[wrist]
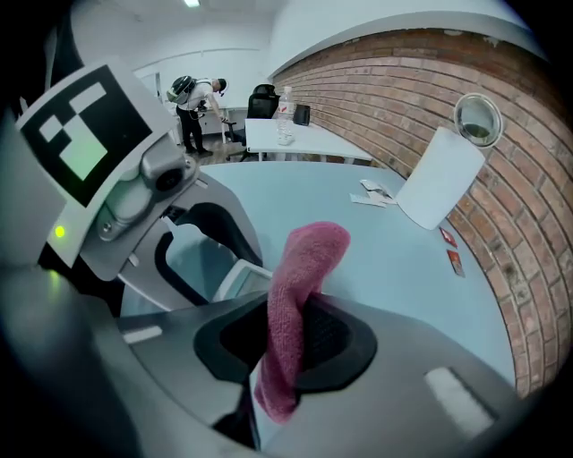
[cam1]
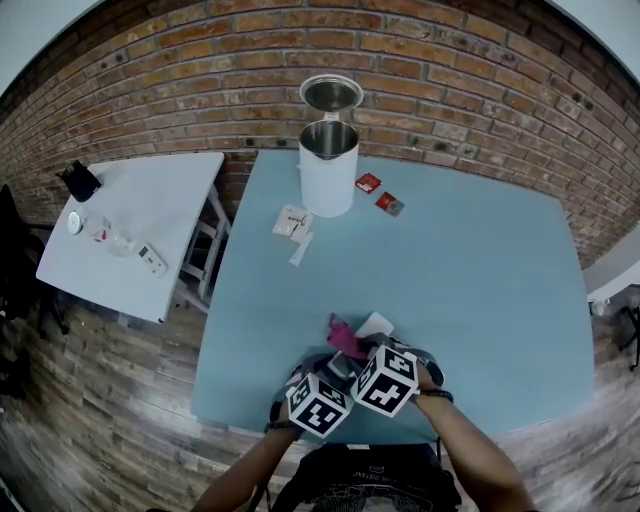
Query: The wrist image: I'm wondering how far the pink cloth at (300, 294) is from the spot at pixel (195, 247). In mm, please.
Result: Around 154 mm.
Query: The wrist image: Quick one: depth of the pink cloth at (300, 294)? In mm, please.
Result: Around 81 mm.
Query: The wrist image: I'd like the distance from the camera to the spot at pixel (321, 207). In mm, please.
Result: Around 241 mm.
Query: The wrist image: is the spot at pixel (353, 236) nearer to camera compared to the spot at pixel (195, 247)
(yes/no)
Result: No.
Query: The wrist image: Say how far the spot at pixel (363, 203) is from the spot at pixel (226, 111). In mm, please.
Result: Around 3620 mm.
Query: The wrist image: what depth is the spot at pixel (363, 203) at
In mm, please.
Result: Around 268 mm.
